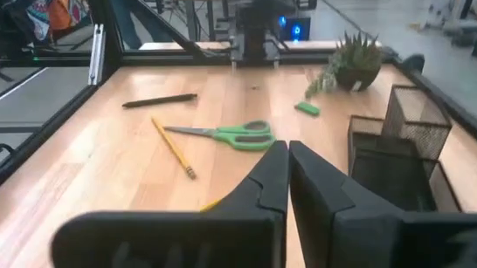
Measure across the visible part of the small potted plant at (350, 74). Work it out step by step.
Real size ≈ 9.4 cm
Endpoints: (329, 60), (367, 86)
Size in pixels = √((367 - 329)² + (86 - 60)²) = 46 px
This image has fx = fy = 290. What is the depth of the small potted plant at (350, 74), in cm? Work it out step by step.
Depth = focal length · real size / size in pixels = 290 · 9.4 / 46 = 59.3 cm
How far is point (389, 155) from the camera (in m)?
0.36
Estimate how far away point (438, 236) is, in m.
0.04
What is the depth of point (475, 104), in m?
2.10
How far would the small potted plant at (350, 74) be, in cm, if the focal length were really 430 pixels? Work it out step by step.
Depth = focal length · real size / size in pixels = 430 · 9.4 / 46 = 87.9 cm
